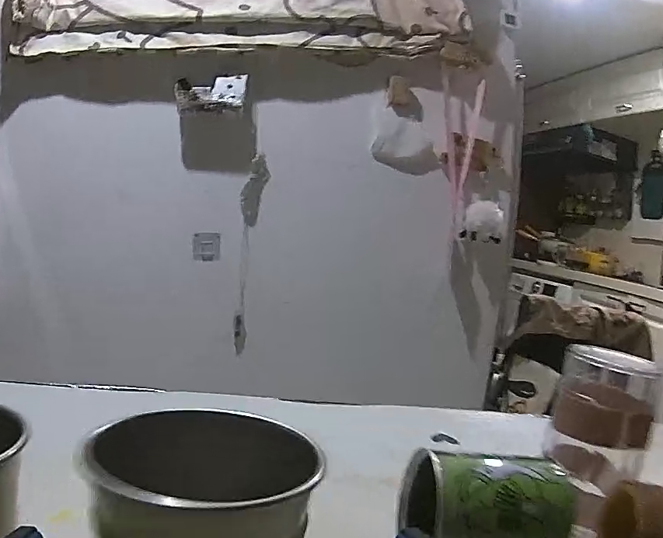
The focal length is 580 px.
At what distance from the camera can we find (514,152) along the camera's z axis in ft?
4.062

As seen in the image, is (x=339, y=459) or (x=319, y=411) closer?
(x=339, y=459)

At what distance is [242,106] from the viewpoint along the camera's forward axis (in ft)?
3.670

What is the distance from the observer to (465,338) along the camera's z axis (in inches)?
48.76

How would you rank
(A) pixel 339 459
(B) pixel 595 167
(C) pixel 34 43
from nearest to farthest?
(A) pixel 339 459
(C) pixel 34 43
(B) pixel 595 167

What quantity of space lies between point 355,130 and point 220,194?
11.85 inches

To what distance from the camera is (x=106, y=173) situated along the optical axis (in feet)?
3.548

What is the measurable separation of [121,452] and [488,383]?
46.17 inches

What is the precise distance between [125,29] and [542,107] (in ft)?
8.632

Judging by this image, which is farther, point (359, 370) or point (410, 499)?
point (359, 370)

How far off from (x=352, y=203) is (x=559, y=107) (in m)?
2.234

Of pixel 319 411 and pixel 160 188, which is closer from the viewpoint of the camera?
pixel 319 411

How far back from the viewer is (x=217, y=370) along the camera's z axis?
1.148 meters

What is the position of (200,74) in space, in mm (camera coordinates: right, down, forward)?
(-241, -395, 1096)

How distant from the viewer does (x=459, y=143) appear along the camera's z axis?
1188 millimetres

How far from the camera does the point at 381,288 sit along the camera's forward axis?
1195 millimetres

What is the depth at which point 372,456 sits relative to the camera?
45.4 centimetres

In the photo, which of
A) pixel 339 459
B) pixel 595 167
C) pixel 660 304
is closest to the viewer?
pixel 339 459

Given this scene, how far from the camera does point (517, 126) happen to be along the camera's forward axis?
1230 mm

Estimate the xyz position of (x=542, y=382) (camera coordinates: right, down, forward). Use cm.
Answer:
(47.7, 22.8, 122.2)

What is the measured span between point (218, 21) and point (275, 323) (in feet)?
2.034

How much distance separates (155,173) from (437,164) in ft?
1.855

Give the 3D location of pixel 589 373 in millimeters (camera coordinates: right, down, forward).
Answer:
(166, 57, 341)
